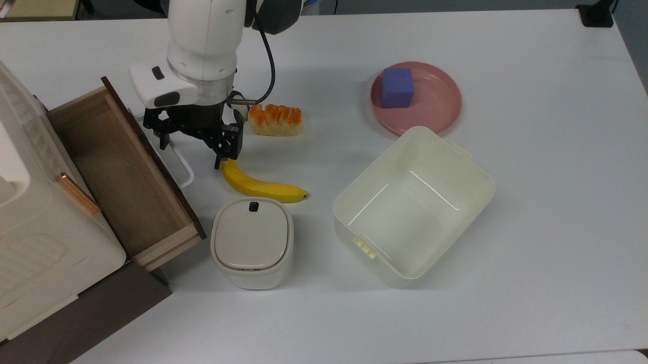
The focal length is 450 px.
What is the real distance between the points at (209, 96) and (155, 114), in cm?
14.4
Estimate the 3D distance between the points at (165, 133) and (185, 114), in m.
0.10
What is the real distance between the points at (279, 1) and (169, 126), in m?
0.25
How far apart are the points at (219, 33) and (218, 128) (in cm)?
19.5
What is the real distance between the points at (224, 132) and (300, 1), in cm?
22.2
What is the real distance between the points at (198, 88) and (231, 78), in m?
0.05
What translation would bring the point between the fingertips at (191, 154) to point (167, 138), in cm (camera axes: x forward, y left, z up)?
-1.1, 3.6, 2.5
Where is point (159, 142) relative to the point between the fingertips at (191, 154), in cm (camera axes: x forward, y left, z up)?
-1.8, 4.7, 1.8
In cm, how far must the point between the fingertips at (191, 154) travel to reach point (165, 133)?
6.3
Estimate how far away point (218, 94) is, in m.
0.59
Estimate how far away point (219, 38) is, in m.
0.51
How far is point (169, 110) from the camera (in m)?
0.67
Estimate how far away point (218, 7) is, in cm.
48.1
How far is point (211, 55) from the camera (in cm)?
52.8
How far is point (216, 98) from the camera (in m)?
0.60
